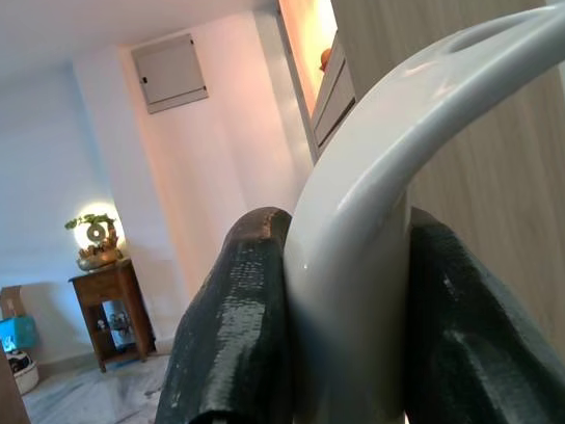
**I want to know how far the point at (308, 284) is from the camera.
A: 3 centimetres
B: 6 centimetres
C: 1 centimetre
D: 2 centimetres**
B

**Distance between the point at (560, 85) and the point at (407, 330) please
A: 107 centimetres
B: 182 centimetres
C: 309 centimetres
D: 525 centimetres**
A

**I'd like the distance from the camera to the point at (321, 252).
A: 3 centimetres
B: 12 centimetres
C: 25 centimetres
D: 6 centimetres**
D

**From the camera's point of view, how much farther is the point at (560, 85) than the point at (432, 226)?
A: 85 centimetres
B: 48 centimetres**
A

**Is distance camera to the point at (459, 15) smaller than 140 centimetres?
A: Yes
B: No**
A

